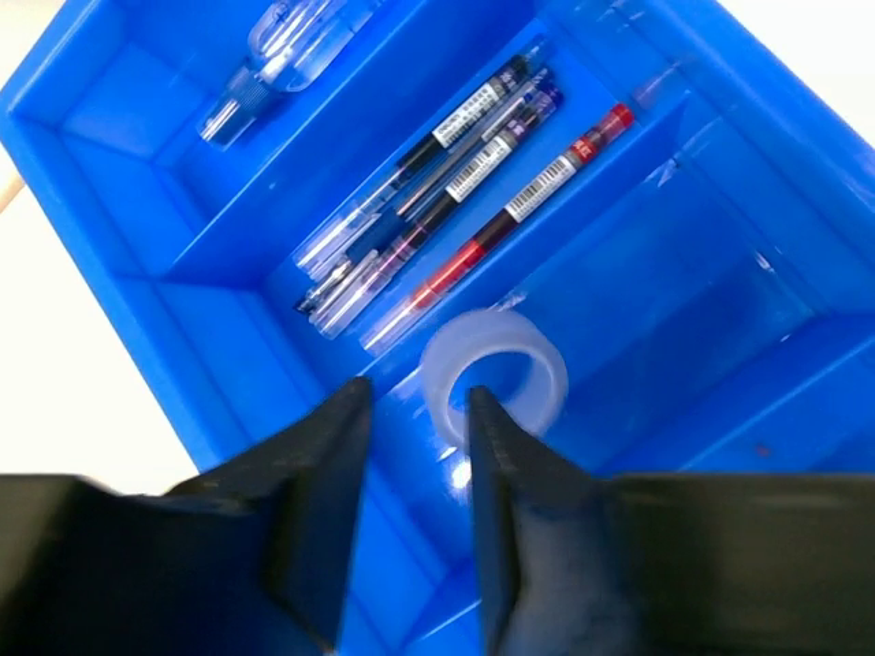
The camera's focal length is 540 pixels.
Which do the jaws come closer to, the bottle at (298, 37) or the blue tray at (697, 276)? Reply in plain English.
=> It's the blue tray that's closer.
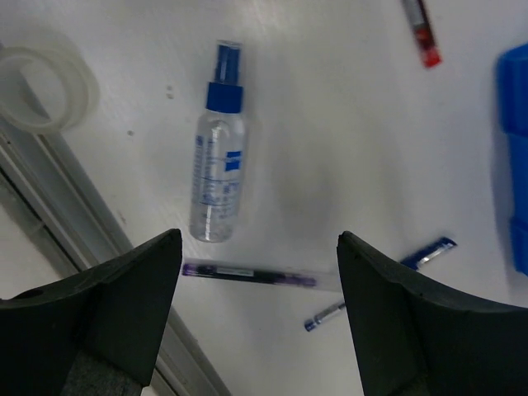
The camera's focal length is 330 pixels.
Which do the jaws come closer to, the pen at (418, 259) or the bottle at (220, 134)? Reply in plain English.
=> It's the bottle that's closer.
